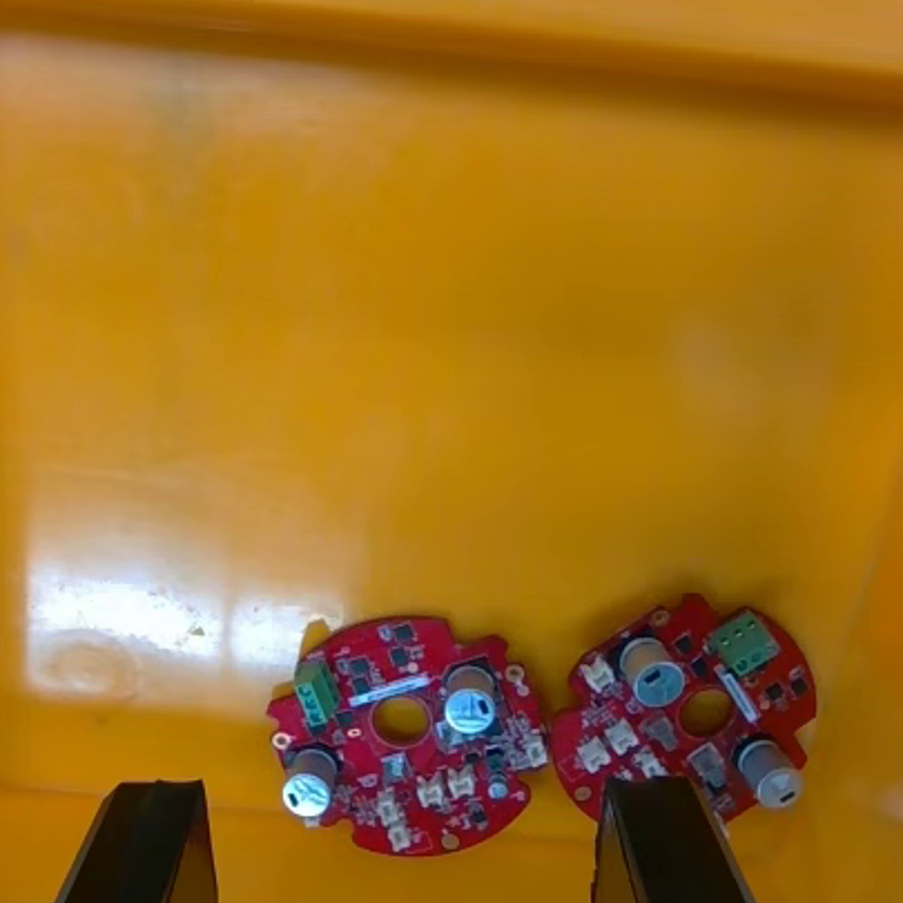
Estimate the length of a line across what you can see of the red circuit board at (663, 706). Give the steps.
Physical size: about 8.3 cm
Endpoints: (576, 705), (815, 709)
Size in the image = sqrt((815 - 576)^2 + (709 - 705)^2) = 239 px
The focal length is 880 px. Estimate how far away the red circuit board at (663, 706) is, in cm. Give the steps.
Depth = focal length * physical size / size in the image = 880 * 8.3 / 239 = 30.6 cm
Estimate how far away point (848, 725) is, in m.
0.29
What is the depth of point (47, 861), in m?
0.30
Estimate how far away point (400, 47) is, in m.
0.23
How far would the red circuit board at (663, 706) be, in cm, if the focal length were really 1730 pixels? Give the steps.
Depth = focal length * physical size / size in the image = 1730 * 8.3 / 239 = 60.1 cm
